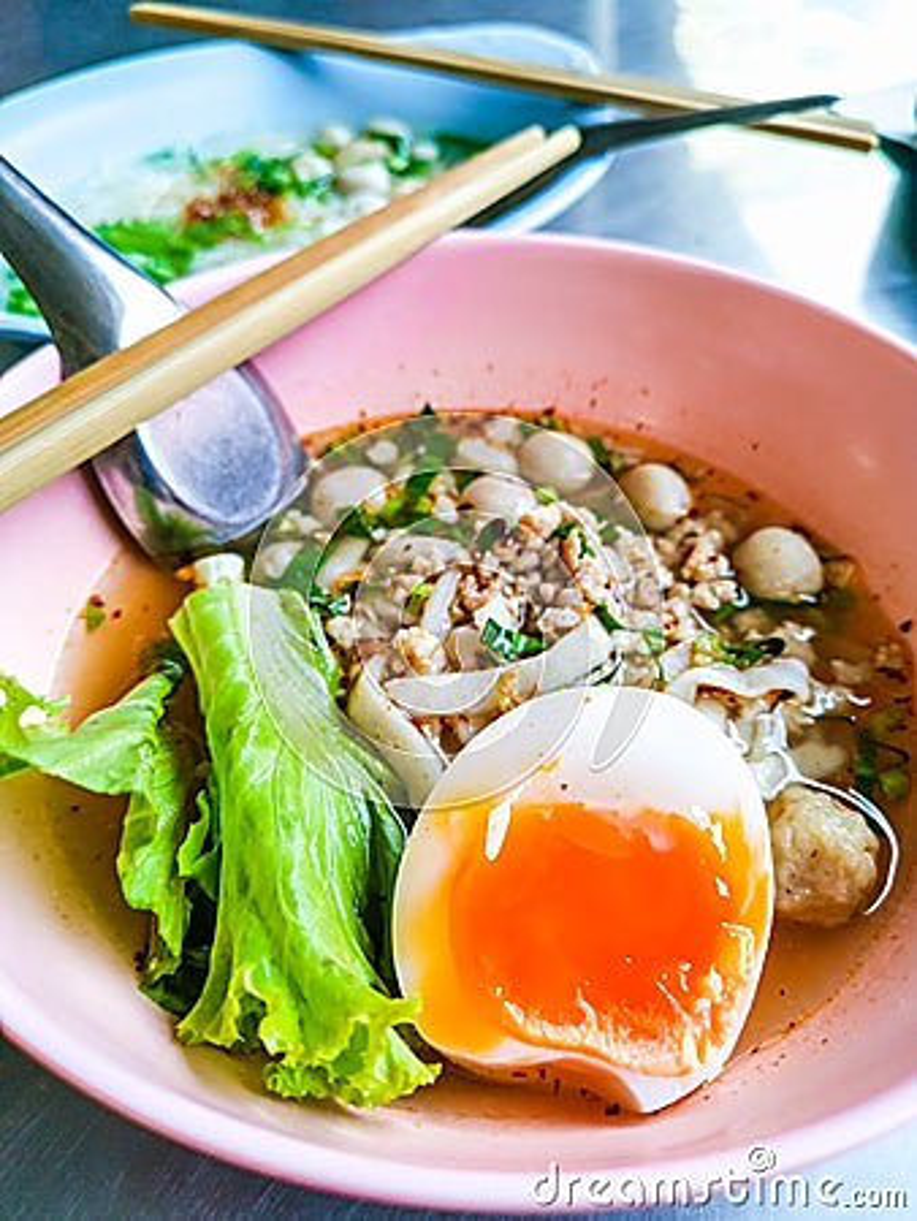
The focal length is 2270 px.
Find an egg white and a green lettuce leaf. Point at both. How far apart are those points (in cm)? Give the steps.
Egg white: at (590, 774), depth ≈ 29.1 cm
Green lettuce leaf: at (291, 858), depth ≈ 28.5 cm
Gap in the image plane ≈ 3.9 cm
Depth gap = 29.1 - 28.5 = 0.6 cm
Total distance = √(gap in the image plane² + depth gap²) = √(3.9² + 0.6²) = 3.9 cm
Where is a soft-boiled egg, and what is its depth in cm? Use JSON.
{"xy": [590, 899], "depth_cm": 28.0}
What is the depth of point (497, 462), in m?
0.364
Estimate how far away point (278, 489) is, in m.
0.359
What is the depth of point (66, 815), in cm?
30.3
